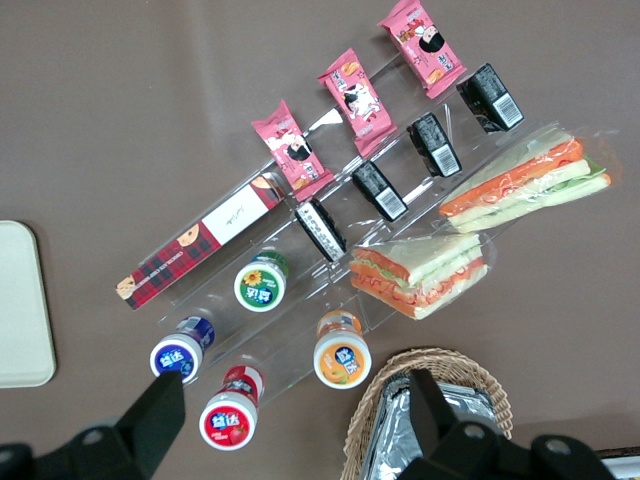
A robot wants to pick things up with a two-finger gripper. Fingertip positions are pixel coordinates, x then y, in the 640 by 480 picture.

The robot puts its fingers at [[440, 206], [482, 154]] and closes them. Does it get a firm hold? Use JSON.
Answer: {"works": false, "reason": "slips"}

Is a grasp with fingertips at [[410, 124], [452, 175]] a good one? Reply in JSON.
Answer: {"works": false, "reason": "blocked"}

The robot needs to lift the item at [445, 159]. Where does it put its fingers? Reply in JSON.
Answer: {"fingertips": [[409, 175], [454, 124]]}

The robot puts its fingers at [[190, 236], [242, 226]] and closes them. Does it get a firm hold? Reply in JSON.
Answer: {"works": false, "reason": "too_narrow"}

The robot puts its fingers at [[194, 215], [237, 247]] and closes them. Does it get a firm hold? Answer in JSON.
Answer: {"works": true}

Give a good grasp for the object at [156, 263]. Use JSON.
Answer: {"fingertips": [[189, 220], [219, 259]]}

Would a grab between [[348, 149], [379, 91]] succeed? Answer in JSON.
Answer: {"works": false, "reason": "blocked"}

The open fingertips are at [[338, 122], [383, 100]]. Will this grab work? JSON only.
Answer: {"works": true}

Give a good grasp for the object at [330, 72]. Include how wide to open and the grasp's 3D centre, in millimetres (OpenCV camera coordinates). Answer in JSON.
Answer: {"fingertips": [[335, 119], [379, 92]], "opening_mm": 69, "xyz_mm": [44, -181, 516]}

